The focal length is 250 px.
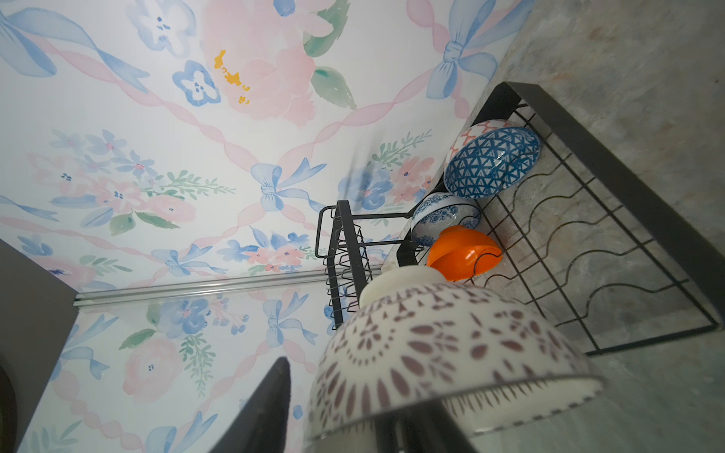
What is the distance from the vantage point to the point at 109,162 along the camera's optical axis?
0.452 meters

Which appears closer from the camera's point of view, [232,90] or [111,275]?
[232,90]

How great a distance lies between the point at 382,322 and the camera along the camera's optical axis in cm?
8.0

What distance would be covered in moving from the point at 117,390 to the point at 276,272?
48.3cm

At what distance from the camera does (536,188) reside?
1.133 feet

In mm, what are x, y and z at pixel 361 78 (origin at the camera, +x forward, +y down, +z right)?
(402, -221, 30)

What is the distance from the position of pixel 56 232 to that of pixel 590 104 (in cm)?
96.3

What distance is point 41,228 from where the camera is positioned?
0.546 metres

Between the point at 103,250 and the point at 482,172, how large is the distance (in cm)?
85.8

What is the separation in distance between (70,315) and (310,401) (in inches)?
39.84

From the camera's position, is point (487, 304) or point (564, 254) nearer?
point (487, 304)

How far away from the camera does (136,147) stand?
17.23 inches

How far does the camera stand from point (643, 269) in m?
0.248

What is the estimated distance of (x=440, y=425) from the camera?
0.203 ft

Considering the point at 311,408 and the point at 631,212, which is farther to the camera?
the point at 631,212

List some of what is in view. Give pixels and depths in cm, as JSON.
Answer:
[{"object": "orange-white patterned bowl", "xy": [482, 129], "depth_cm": 30.8}, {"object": "dish rack", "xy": [628, 188], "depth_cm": 21.6}]

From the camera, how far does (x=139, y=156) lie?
17.79 inches

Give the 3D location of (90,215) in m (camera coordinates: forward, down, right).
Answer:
(0.539, -0.024, -0.537)
